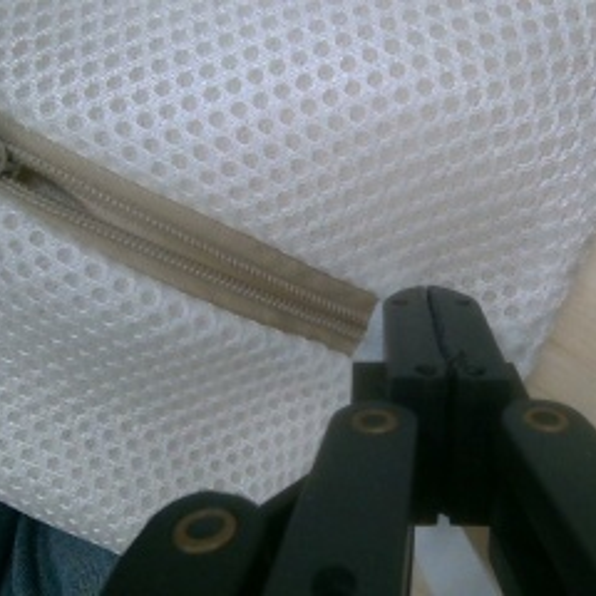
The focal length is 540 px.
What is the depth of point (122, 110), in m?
0.12
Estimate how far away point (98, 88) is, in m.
0.12
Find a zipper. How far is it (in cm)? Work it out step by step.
Pixel: (152, 232)
Edges: (121, 259), (153, 195)
Apparent size = sqrt((153 - 121)^2 + (259 - 195)^2) = 72 px
Actual size: about 1.6 cm
Depth = focal length * actual size / apparent size = 540 * 1.6 / 72 = 12.0 cm
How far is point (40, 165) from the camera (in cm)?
12.0
